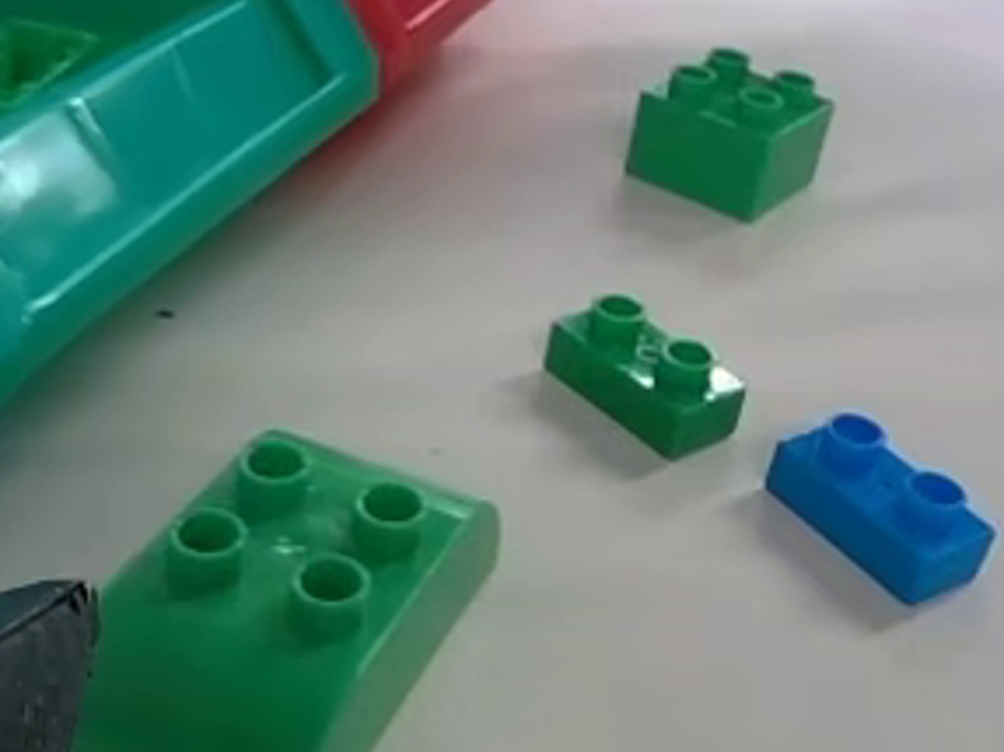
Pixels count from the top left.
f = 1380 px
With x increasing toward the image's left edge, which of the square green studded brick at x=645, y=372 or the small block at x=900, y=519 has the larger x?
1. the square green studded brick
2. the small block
1
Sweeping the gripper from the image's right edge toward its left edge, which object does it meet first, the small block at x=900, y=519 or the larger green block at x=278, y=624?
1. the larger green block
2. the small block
2
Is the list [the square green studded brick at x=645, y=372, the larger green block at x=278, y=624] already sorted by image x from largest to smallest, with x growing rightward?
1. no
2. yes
2
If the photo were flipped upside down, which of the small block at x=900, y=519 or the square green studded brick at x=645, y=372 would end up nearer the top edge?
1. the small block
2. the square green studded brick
1
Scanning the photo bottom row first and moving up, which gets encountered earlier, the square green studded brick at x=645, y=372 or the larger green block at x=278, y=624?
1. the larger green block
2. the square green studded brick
1
